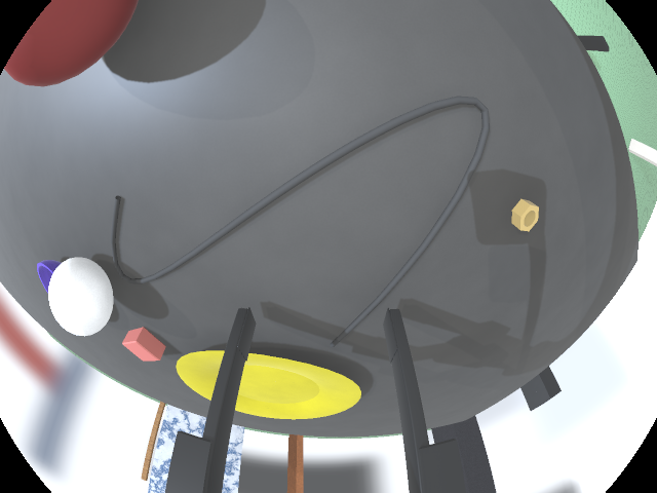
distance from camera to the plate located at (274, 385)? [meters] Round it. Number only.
0.19
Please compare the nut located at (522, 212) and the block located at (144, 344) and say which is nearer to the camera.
nut
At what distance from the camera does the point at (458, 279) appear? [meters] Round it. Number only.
0.13
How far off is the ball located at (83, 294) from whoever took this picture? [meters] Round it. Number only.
0.08
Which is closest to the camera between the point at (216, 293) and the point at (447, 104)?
point at (447, 104)
